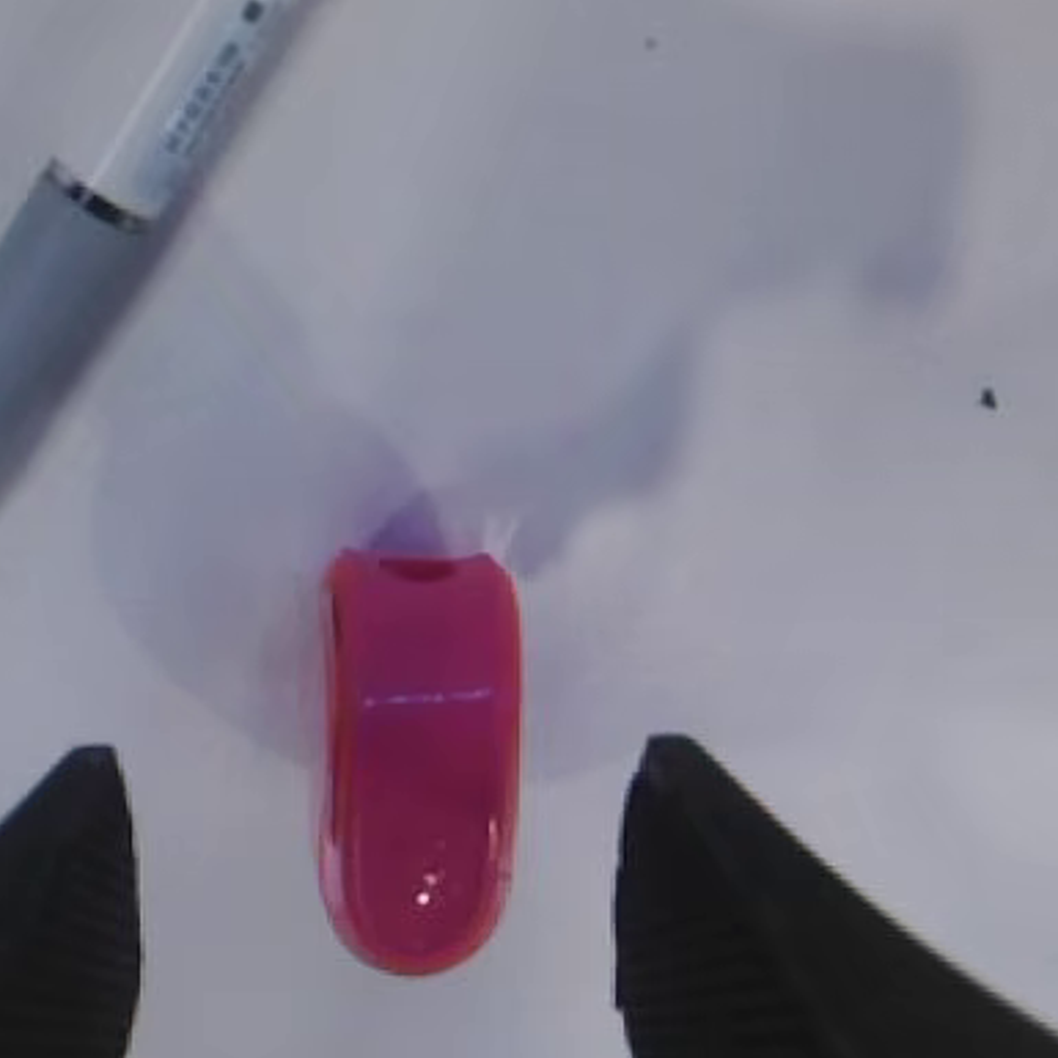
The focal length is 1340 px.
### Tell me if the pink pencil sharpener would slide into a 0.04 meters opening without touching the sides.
yep

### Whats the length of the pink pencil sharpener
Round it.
about 0.04 meters

